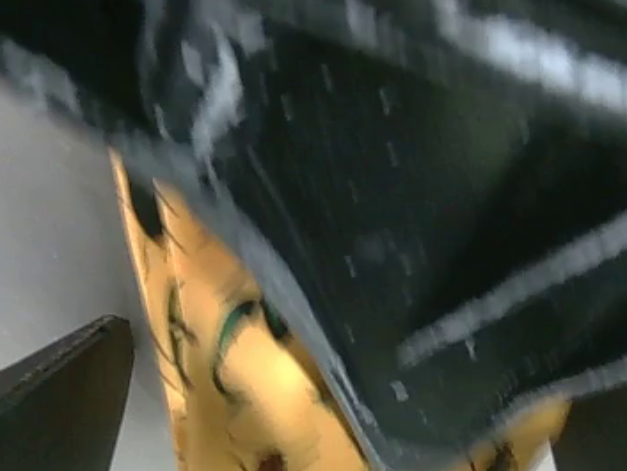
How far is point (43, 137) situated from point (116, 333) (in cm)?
4.4

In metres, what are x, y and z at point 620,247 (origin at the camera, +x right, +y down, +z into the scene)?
(0.032, 0.001, 0.071)

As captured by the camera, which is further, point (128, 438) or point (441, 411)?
point (128, 438)

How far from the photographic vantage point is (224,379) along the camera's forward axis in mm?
108

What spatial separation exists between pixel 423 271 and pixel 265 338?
33 millimetres

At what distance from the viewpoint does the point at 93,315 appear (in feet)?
0.51

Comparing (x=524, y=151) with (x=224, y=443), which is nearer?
(x=524, y=151)

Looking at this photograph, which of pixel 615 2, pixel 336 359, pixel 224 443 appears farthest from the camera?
pixel 224 443

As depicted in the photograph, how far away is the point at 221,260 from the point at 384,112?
0.04 metres

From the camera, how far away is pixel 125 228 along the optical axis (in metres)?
0.15

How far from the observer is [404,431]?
10.1cm

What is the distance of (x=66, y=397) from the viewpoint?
0.12 meters

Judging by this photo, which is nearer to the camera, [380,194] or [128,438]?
[380,194]

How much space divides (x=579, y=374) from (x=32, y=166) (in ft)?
0.38

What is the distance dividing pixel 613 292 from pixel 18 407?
0.08 m

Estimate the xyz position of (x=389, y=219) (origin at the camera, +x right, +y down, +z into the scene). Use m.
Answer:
(0.008, -0.002, 0.076)

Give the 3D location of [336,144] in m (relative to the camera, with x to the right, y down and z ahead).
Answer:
(0.002, -0.009, 0.070)

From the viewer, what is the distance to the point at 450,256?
78 mm

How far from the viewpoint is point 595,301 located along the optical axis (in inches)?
3.09

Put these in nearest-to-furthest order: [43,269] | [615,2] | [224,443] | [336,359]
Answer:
[615,2]
[336,359]
[224,443]
[43,269]

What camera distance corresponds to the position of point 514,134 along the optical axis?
2.72 inches

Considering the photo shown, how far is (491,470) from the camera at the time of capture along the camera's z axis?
0.12 metres
